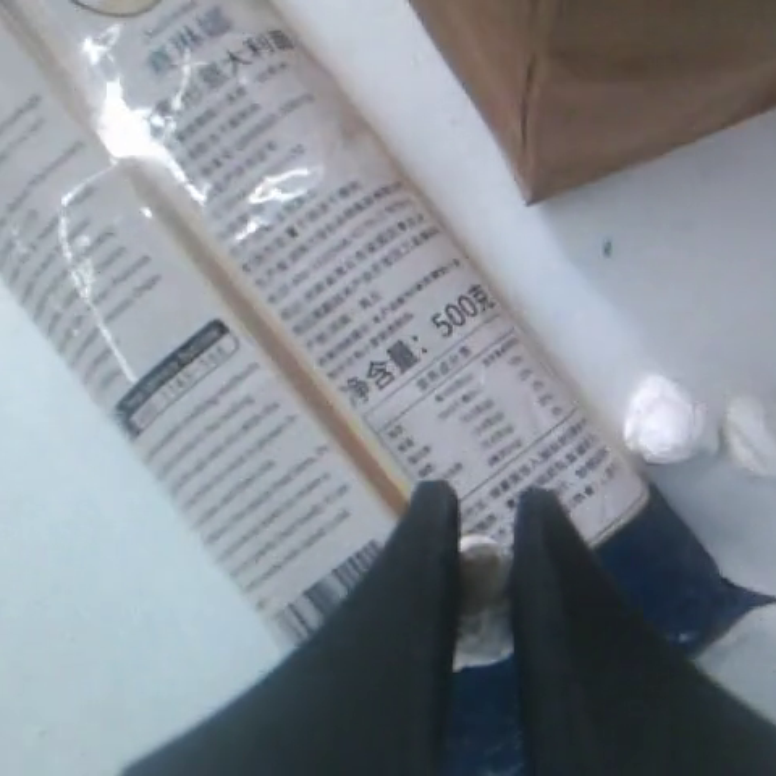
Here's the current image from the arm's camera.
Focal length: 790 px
How wide does the hand have to open to take the small white scrap located at (670, 429) in millimeters? Return JSON.
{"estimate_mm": 19}
Give the depth of the small white scrap located at (670, 429) relative to the camera. I need it in millimeters. Return JSON.
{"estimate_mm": 179}
Quick check: how far is the small white scrap located at (670, 429) from the packet located at (256, 298) in millimeters? Return JSON.
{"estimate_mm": 96}
Estimate how far from the lens the packet located at (256, 298) is. I need it in millimeters. Return JSON.
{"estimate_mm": 173}
